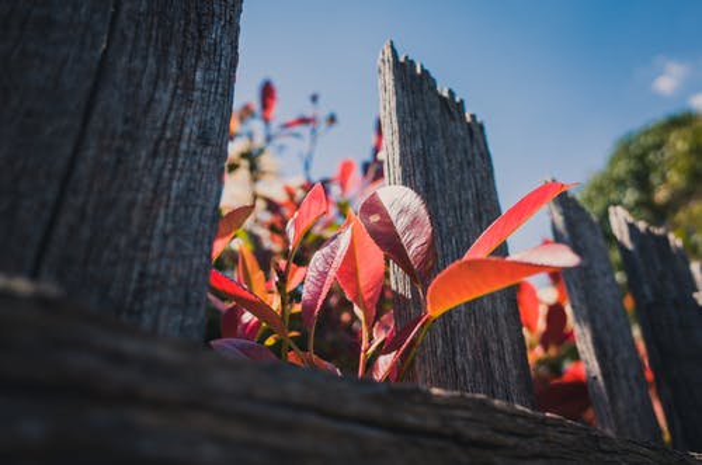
Distance of the red-leaved plant at [365, 276] from camera < 630 mm? Answer yes or no. yes
Which is the more distant of the weathered fence plank at [455, 222] and point [44, 387]? the weathered fence plank at [455, 222]
Checking: how far is the red-leaved plant at [365, 276] from the weathered fence plank at [455, 222]? 155 mm
Is the red leaf at [492, 276] farther from the camera than point [581, 306]? Answer yes or no. no
Given point [84, 257] and point [134, 365], return the one closer to the camera. point [134, 365]
